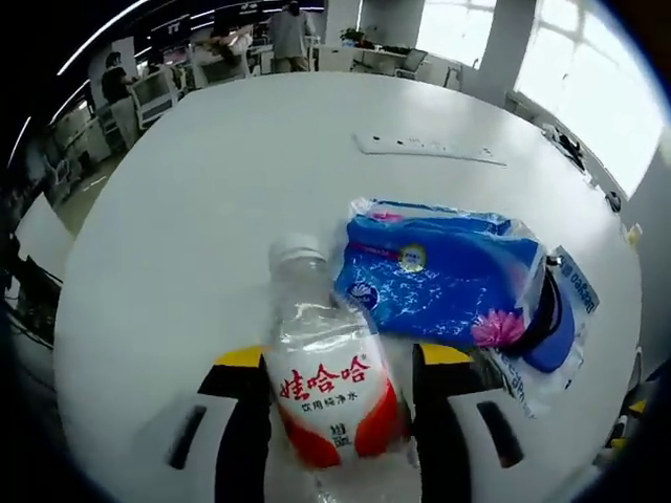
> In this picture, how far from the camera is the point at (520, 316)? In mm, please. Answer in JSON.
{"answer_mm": 99}
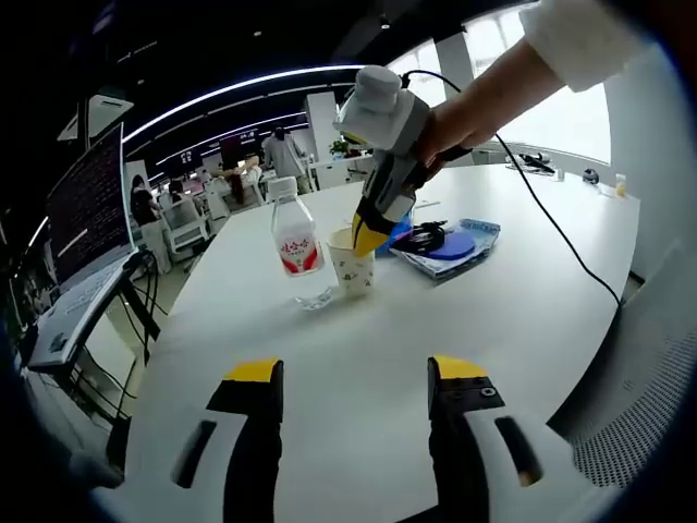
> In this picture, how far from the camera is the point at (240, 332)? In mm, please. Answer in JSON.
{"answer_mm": 285}
